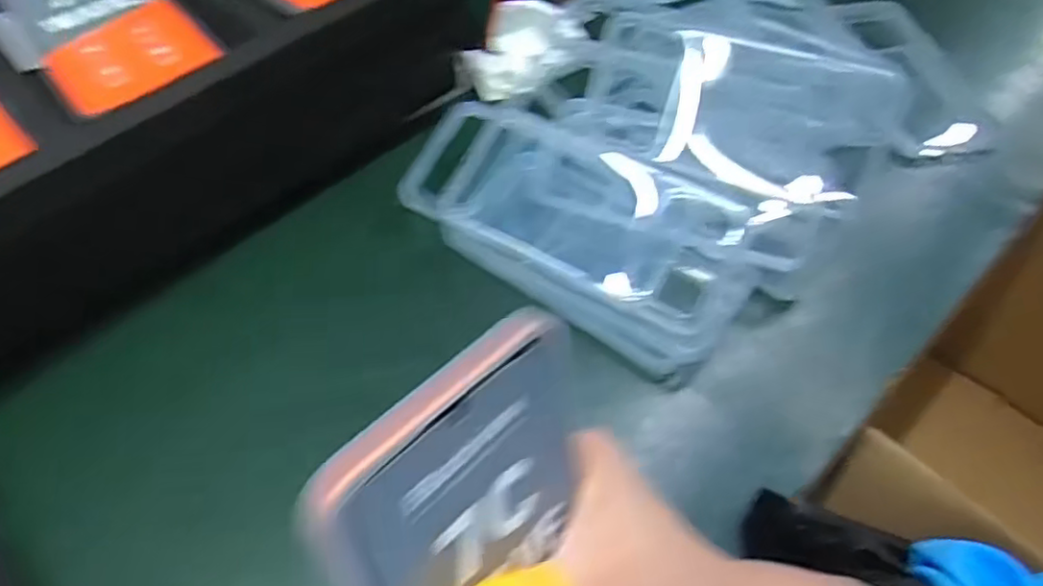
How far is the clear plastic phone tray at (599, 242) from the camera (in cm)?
39.6
